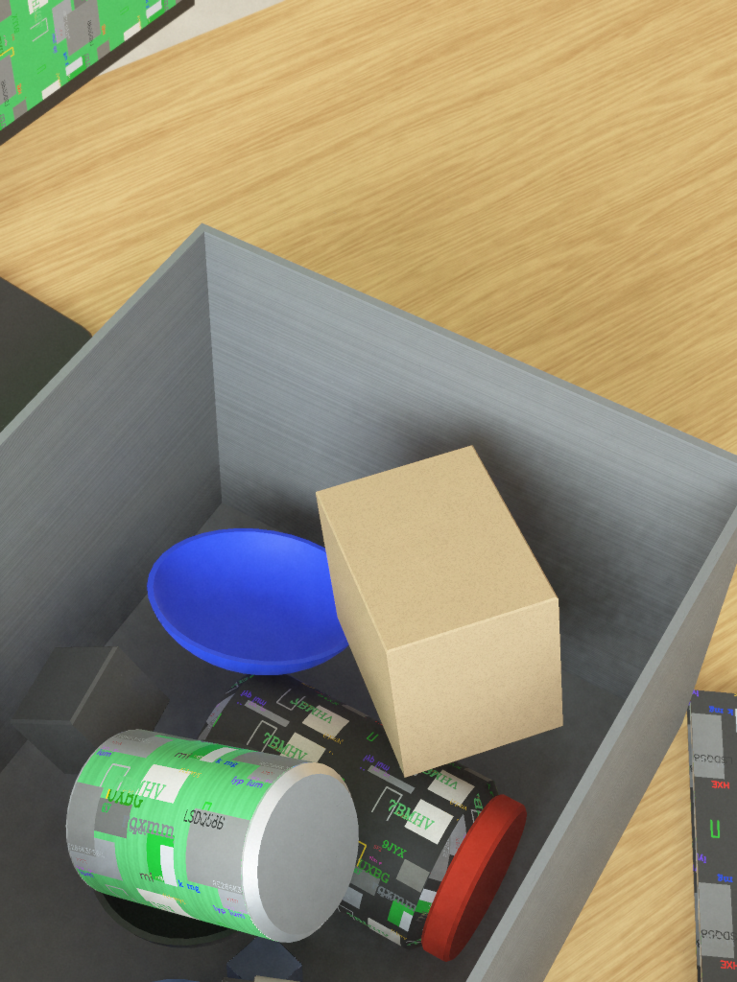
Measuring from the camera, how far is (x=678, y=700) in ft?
2.730

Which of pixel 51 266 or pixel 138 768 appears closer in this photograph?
pixel 138 768

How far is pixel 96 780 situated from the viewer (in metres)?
0.724

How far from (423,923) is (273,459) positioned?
0.281 m

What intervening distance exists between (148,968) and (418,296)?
1.595 feet

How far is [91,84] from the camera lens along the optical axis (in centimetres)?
123.8

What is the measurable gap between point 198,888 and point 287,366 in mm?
293

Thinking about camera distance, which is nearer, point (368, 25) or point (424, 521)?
point (424, 521)

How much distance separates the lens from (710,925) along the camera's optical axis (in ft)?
2.717

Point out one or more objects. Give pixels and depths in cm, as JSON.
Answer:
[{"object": "can", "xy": [214, 832], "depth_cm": 67.6}]

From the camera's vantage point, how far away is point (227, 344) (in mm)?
882

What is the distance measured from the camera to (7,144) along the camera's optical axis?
1.194 m

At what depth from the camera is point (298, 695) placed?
2.683 ft

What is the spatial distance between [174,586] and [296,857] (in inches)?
8.22

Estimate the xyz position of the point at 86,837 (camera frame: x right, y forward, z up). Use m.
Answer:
(-0.121, 0.719, -0.148)

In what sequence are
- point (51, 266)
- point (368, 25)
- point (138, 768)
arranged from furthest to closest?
point (368, 25) → point (51, 266) → point (138, 768)

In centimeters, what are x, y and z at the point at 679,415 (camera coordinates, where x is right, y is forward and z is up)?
(19.5, 105.3, 4.7)

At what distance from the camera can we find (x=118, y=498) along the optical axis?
86.7 centimetres
